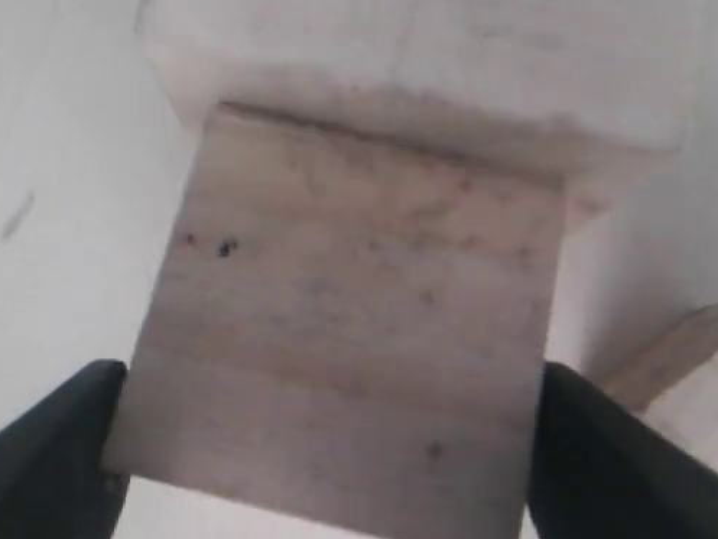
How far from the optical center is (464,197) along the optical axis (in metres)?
0.110

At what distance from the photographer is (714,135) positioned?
0.178 m

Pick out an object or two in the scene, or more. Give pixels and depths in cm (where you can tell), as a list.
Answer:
- largest cube [442, 13]
- held cube [356, 315]: 10.7 cm

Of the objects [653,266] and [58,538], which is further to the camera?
[653,266]

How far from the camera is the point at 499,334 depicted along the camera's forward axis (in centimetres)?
10.7

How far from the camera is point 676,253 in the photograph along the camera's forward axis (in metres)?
0.172

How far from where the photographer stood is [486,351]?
0.349 feet

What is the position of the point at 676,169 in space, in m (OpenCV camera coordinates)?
(0.077, -0.024, 0.176)

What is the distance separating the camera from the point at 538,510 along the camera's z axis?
11.6cm

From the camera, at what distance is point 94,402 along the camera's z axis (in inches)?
3.98

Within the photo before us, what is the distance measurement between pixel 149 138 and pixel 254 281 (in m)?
0.085

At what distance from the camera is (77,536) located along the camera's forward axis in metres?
0.098

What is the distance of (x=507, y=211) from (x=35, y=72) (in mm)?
134

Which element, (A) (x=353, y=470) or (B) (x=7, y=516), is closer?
(B) (x=7, y=516)

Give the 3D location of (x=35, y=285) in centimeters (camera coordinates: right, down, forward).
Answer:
(-7.7, 0.4, 16.8)

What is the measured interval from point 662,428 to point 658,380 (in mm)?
13

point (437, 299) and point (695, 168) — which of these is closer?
point (437, 299)
